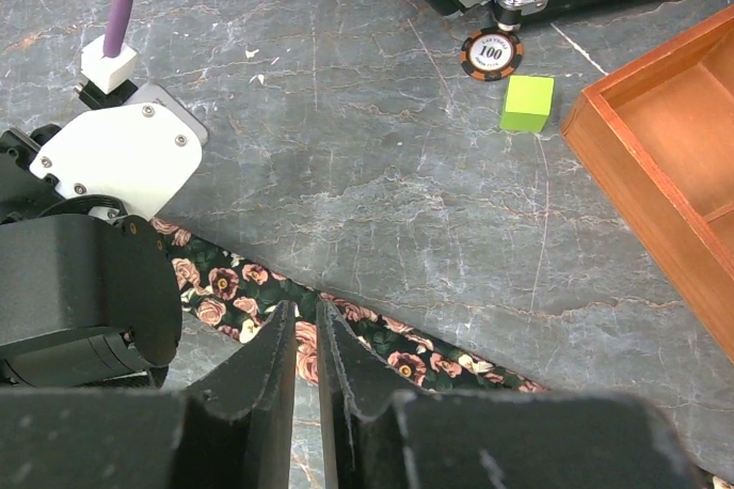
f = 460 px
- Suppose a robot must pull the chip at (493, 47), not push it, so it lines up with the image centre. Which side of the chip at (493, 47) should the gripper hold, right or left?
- left
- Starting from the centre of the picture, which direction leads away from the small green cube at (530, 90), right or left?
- left
